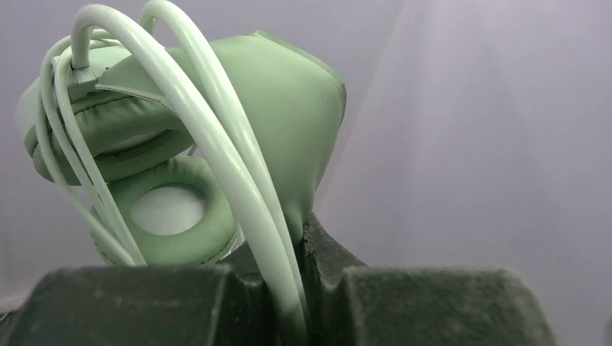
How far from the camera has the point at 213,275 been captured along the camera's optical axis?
34 millimetres

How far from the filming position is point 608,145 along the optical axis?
0.498 m

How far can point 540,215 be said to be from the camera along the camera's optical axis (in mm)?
577

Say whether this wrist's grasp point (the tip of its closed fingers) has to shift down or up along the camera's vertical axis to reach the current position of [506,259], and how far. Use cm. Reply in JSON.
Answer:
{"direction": "down", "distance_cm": 15.2}

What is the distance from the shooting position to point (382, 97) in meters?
0.836

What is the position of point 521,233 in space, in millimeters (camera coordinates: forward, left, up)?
(605, -434, -114)

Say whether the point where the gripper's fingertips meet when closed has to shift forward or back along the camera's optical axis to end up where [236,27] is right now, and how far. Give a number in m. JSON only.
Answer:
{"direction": "forward", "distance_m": 0.459}

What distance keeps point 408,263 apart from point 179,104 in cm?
82.8

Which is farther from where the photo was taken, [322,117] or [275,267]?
[322,117]

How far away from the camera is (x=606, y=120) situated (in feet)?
1.625

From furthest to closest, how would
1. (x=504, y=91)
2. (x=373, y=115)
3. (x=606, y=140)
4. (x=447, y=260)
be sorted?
1. (x=373, y=115)
2. (x=447, y=260)
3. (x=504, y=91)
4. (x=606, y=140)

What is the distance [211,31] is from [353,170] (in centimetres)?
54.5

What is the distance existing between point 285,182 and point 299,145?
15 millimetres

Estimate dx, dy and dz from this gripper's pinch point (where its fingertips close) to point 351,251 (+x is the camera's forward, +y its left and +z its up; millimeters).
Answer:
(802, -157, -212)

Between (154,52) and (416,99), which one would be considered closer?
(154,52)

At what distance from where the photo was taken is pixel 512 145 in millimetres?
602

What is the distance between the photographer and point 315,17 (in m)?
0.696

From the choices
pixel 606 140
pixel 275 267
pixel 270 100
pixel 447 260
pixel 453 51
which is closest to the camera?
pixel 275 267

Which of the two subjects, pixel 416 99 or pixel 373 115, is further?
pixel 373 115

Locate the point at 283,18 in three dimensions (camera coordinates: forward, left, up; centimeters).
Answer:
(65.7, 3.5, 33.5)

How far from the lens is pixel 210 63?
85mm

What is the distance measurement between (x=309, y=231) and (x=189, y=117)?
2.26 inches

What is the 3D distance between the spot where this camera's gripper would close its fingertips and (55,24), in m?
0.530

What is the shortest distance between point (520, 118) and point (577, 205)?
18.1 centimetres

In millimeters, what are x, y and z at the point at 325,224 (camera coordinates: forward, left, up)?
(1040, -82, -161)

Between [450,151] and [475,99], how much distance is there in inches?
4.71

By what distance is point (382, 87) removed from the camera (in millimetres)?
837
